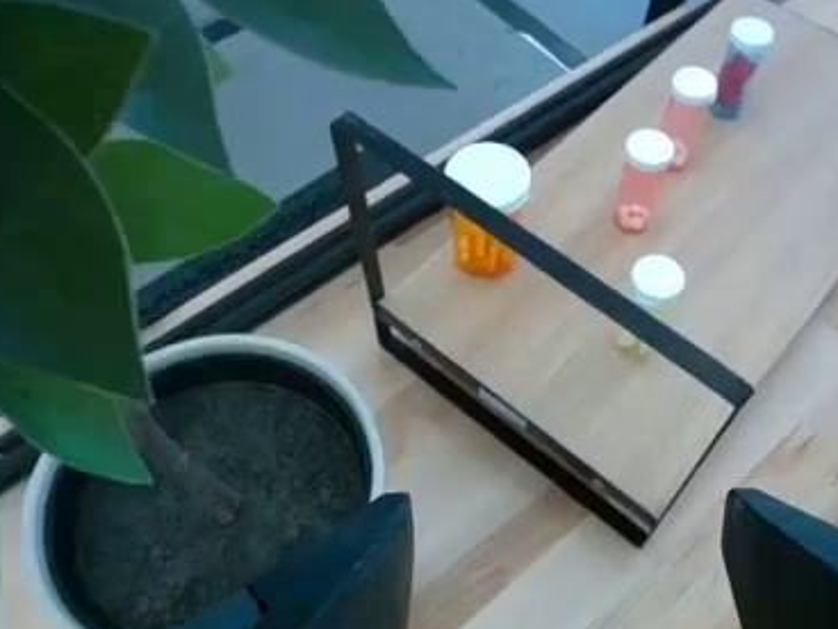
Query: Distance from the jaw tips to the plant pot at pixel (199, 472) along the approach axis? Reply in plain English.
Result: The fingertips would come level with the plant pot at pixel (199, 472) after a forward move of 5.5 in.
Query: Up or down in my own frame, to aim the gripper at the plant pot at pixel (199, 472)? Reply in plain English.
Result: In the tool frame, pointing straight at the plant pot at pixel (199, 472) requires the gripper to move down.
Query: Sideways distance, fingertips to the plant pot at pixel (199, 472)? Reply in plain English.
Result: The lateral offset of the plant pot at pixel (199, 472) from the gripper fingertips is 4.6 in left.
